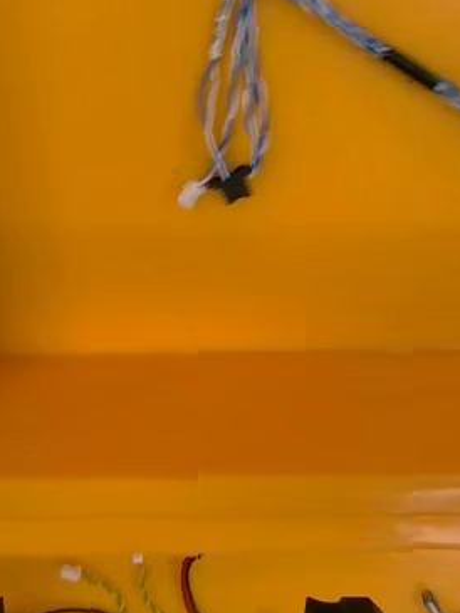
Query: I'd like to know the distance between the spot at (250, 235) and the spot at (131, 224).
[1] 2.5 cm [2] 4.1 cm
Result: [2] 4.1 cm
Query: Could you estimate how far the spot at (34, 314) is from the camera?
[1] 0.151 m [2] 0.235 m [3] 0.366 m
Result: [2] 0.235 m
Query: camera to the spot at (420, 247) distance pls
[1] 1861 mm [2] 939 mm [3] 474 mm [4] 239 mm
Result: [4] 239 mm
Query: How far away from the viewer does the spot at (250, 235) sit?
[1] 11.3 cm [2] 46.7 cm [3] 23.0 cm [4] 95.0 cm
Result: [3] 23.0 cm
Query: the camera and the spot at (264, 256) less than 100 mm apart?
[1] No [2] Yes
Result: [1] No
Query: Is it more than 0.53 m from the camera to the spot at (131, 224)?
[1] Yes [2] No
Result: [2] No
